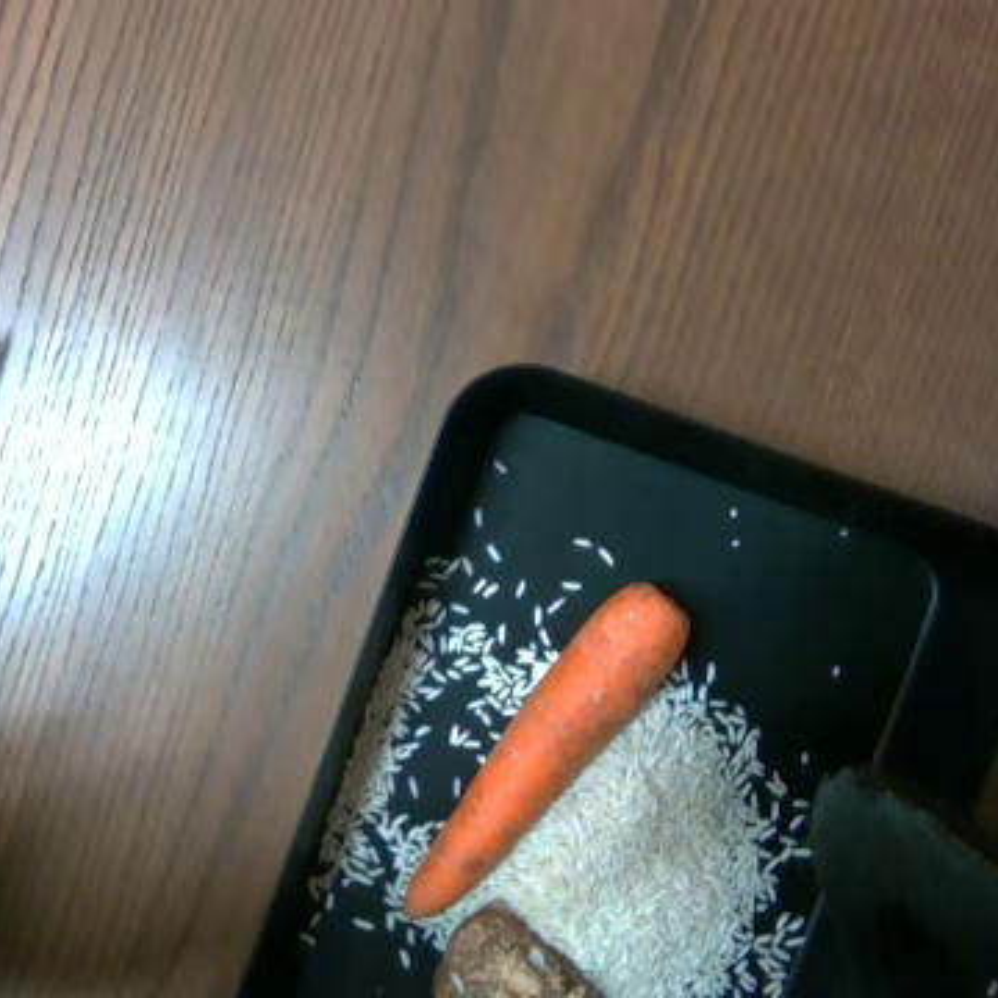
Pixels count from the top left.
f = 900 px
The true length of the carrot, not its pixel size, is 0.133 meters.
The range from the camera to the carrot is 0.281 meters.
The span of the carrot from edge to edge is 0.025 meters.
